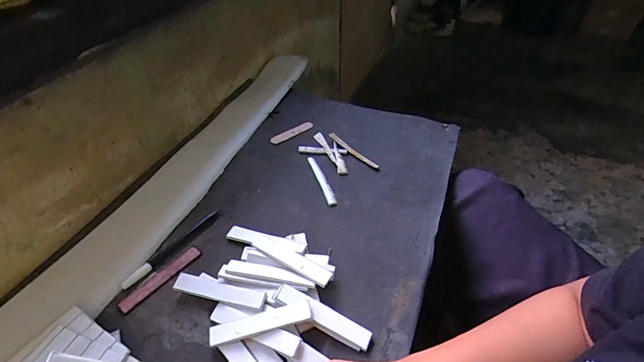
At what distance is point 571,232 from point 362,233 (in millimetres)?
853

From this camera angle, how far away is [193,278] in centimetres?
42.4

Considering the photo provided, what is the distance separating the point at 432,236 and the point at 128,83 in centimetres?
46.8

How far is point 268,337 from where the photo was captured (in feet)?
1.212

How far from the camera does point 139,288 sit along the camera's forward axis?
0.429 m

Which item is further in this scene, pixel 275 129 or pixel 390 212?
pixel 275 129

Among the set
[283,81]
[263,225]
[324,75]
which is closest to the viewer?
[263,225]

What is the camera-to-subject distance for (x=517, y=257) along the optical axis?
1.563 ft

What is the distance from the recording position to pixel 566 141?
4.299ft

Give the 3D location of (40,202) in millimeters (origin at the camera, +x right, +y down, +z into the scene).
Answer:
(-343, 26, 441)

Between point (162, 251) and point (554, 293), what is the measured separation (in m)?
0.454

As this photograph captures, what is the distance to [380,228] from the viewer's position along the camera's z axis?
1.606ft

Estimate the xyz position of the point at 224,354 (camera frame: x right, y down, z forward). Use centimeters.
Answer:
(-9.9, 17.6, 36.7)

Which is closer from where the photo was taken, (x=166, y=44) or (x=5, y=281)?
(x=5, y=281)

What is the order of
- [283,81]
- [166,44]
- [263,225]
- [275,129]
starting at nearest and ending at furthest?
[263,225] < [166,44] < [275,129] < [283,81]

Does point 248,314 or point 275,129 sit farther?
point 275,129

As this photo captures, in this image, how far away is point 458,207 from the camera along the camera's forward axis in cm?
53.5

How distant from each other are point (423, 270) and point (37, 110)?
1.600 feet

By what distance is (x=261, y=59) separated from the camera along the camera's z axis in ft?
2.646

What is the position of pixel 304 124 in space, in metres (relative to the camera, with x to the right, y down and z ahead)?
(-0.032, -0.103, 0.664)

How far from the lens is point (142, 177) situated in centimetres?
57.5

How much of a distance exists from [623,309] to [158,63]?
2.043ft

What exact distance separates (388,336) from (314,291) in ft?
0.304
